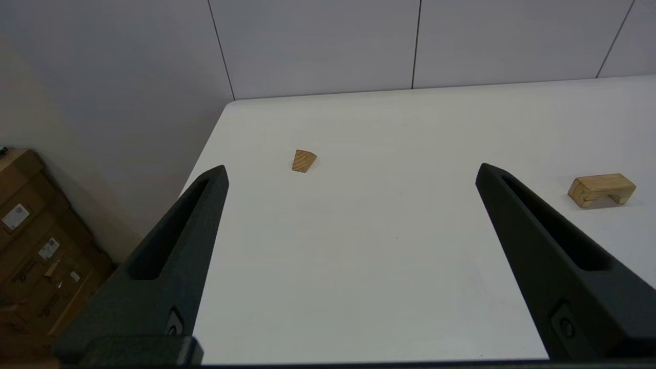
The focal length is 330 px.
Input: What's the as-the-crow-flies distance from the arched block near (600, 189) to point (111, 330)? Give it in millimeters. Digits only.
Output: 514
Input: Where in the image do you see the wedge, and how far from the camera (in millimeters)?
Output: (304, 160), 524 millimeters
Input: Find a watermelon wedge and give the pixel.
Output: No watermelon wedge visible
